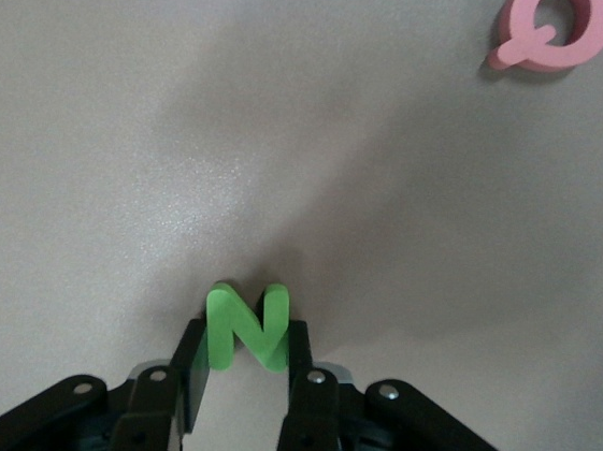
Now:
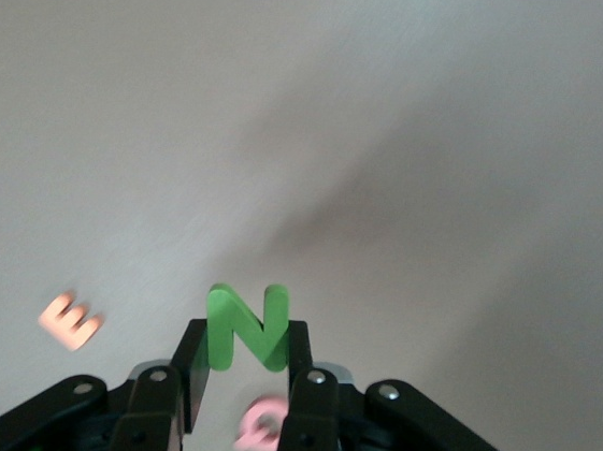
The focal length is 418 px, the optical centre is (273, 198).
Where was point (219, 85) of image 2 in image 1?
out of view
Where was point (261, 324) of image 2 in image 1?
moved
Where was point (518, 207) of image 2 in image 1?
out of view
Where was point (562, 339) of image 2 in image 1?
out of view
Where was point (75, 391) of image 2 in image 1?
on the gripper
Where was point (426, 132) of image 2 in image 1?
out of view
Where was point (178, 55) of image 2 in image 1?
out of view
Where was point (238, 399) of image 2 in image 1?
out of view
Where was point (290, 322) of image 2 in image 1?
on the gripper
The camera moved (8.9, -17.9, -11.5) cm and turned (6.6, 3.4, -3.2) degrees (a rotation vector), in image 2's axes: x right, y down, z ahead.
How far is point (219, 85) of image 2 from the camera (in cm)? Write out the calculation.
Same point in image 1: out of view, so can't triangulate
Depth by eye ≈ 25.9 cm
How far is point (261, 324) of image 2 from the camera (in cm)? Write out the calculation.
Same point in image 1: it moved, so can't triangulate
Depth by eye ≈ 15.6 cm
